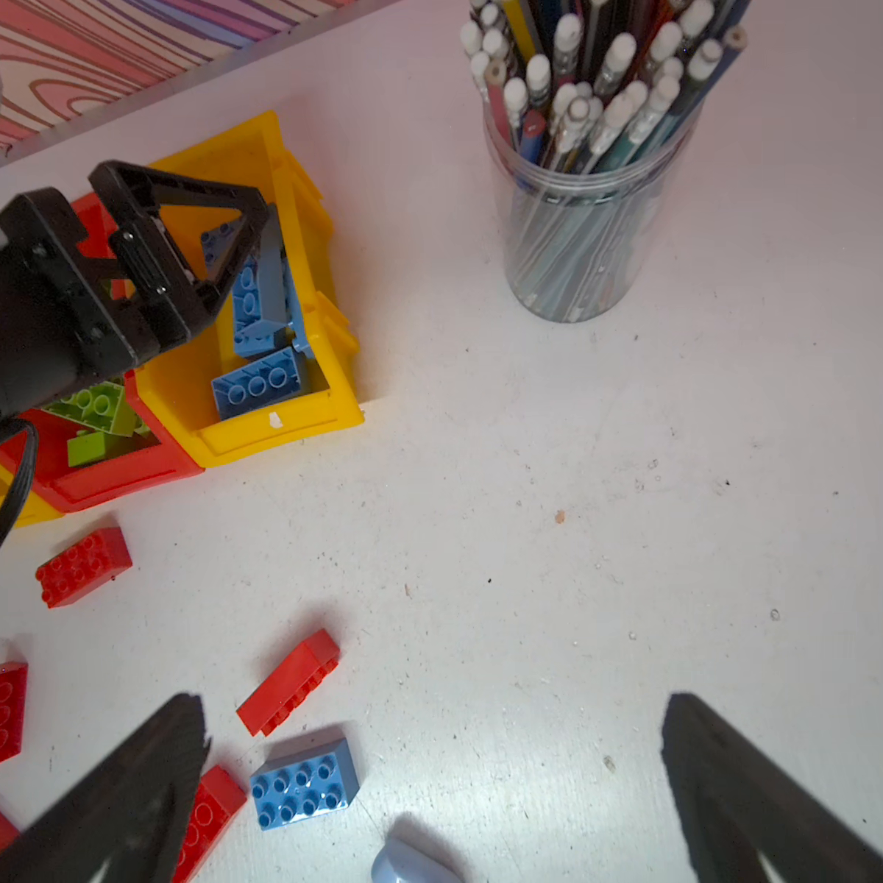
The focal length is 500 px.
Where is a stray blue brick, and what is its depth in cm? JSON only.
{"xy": [301, 786], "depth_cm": 31.0}
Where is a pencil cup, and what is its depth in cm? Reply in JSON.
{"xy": [575, 222], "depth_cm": 21.7}
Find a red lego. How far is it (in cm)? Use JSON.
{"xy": [305, 667], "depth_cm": 30.9}
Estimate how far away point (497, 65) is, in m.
0.157
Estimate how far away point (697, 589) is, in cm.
29.1
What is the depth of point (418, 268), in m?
0.354
